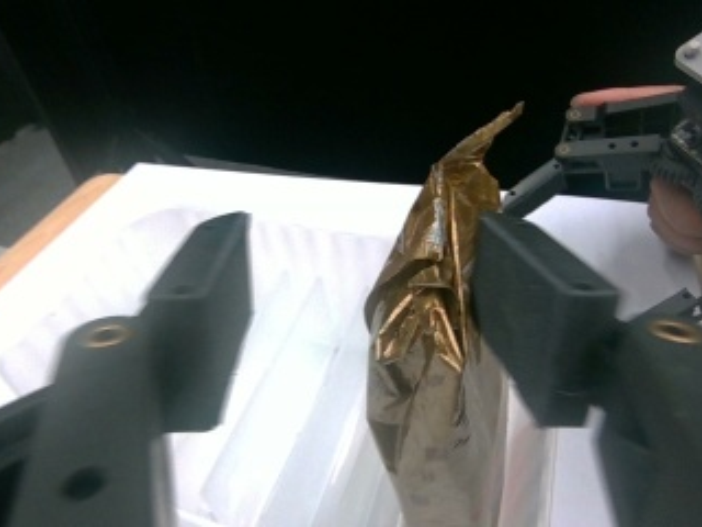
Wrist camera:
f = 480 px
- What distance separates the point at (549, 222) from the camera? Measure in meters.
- About 0.380 meters.
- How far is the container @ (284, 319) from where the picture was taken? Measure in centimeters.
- About 30.2 centimeters.
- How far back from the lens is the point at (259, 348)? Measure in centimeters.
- About 31.0 centimeters.
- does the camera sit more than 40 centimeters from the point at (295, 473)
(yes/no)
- No.
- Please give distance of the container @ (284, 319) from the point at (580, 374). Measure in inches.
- About 9.2 inches.
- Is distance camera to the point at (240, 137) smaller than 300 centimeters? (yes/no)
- Yes.
